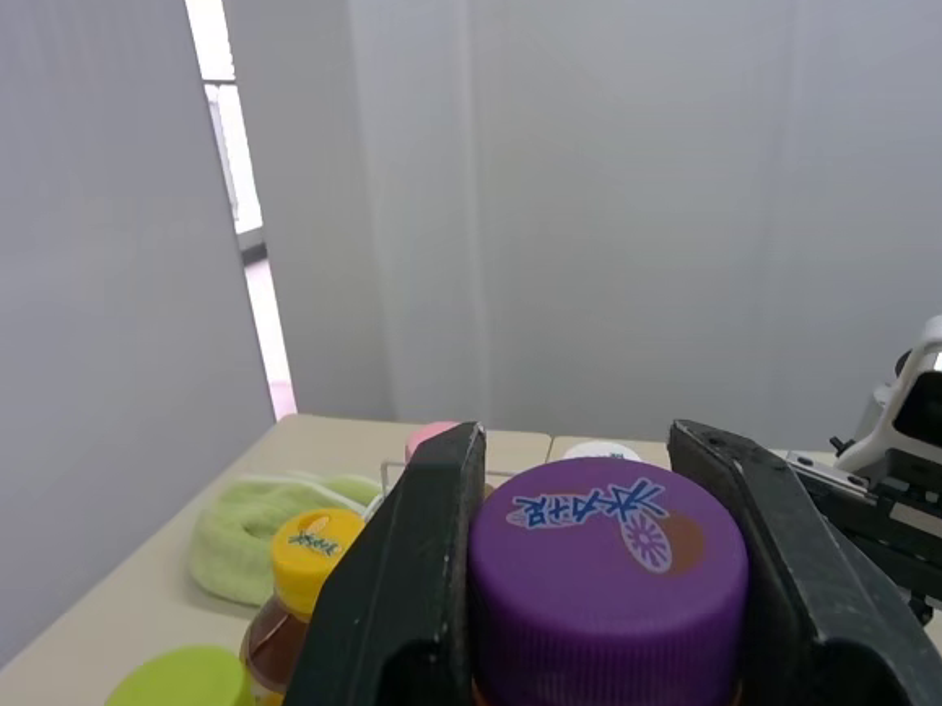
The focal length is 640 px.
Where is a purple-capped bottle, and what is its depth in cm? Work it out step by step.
Location: (609, 565)
Endpoints: (472, 614), (742, 614)
Span in pixels = 742 - 472 = 270 px
Real span: about 2.8 cm
Depth = focal length * real span / span in pixels = 640 * 2.8 / 270 = 6.6 cm
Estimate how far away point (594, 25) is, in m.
0.84
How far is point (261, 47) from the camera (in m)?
0.82
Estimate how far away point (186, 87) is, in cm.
75.5
